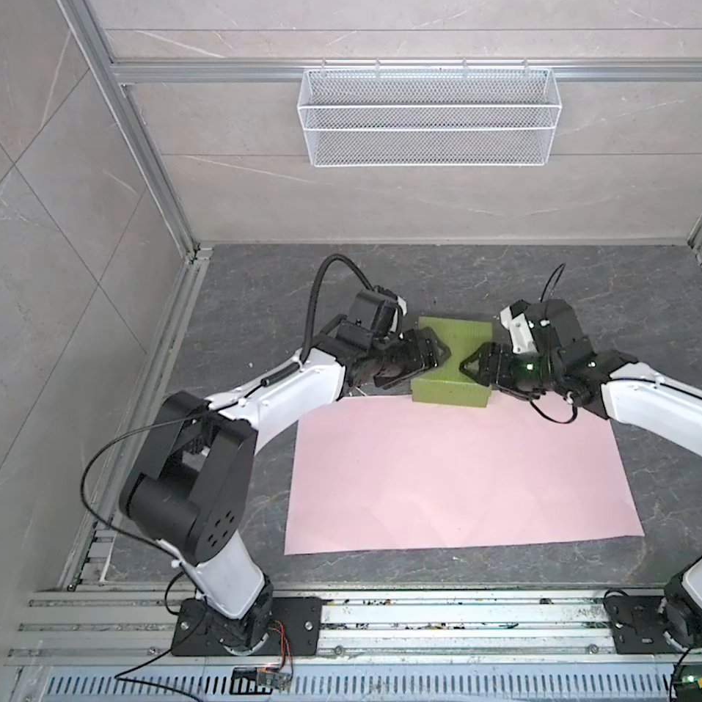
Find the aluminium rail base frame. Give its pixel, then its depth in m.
(624, 640), 0.739 m
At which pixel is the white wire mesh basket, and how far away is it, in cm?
(472, 123), 95.4 cm
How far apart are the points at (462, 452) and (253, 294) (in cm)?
55.5
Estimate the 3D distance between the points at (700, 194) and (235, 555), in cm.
112.1
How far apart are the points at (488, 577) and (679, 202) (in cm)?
87.6
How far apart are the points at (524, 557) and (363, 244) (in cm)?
72.2
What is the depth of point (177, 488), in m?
0.48
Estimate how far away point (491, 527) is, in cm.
84.1
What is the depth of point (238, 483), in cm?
47.5
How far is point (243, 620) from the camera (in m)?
0.64
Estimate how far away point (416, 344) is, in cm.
81.0
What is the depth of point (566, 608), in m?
0.77
